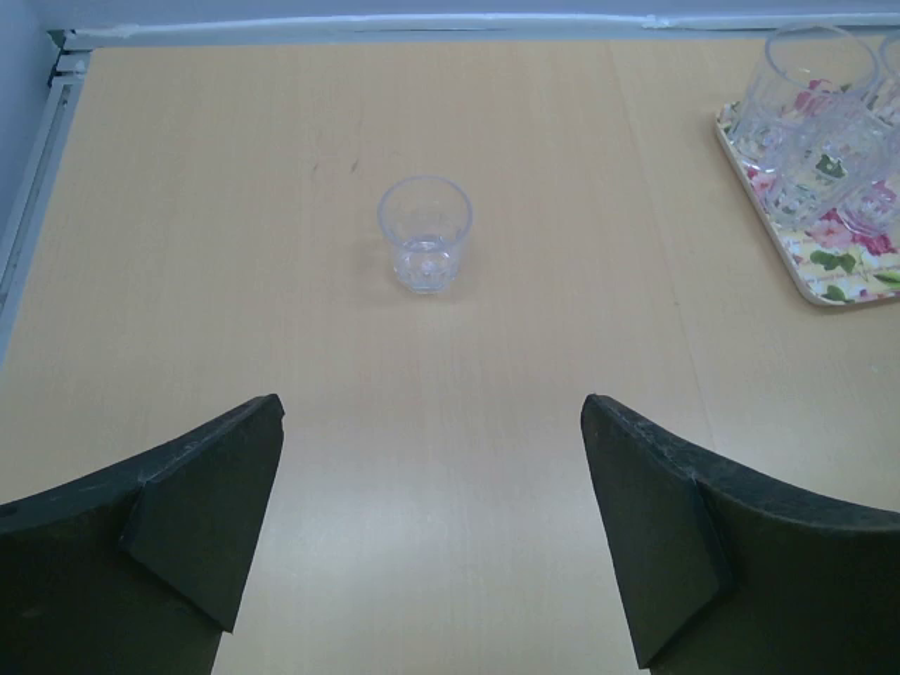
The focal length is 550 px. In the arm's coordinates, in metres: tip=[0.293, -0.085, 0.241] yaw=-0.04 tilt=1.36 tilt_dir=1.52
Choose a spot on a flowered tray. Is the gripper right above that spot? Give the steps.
Flowered tray: at (838, 266)
Going straight down, the gripper lands at: (435, 533)
Error right in the image ≈ 0.326 m
Error up in the image ≈ 0.204 m
Image right, in the arm's axes = (cos(yaw), sin(yaw)) = (cos(-0.04), sin(-0.04)) = (0.999, -0.040)
Image up, in the arm's axes = (-sin(yaw), cos(yaw)) = (0.040, 0.999)
Move = error right × image right + error up × image up = 0.326 × (0.999, -0.040) + 0.204 × (0.040, 0.999) = (0.334, 0.191) m
Goal = tip + move = (0.293, -0.085) + (0.334, 0.191) = (0.627, 0.106) m
Length of the move = √(0.334² + 0.191²) = 0.385 m
Lined up (within 0.02 m)? 0.385 ≥ 0.02, so no
